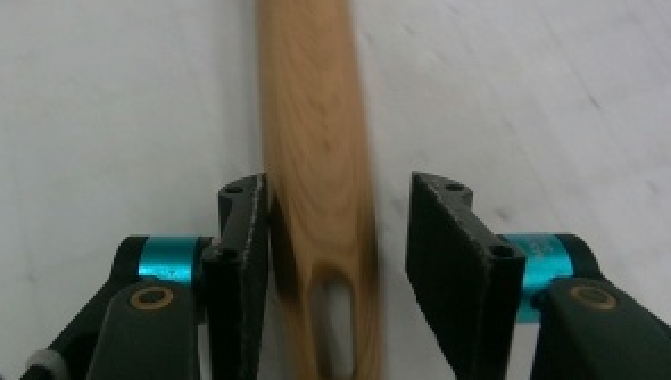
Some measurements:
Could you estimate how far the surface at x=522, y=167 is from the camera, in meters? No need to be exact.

The depth is 0.12 m.

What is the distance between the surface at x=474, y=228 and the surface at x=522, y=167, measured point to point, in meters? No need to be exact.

The distance is about 0.06 m.

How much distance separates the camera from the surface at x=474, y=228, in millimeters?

That's 76 mm.

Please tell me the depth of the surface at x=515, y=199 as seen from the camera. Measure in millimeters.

It's roughly 121 mm from the lens.

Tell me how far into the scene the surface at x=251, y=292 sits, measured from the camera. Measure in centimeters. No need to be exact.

Its depth is about 7 cm.

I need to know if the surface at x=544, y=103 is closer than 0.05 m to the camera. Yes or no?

No.

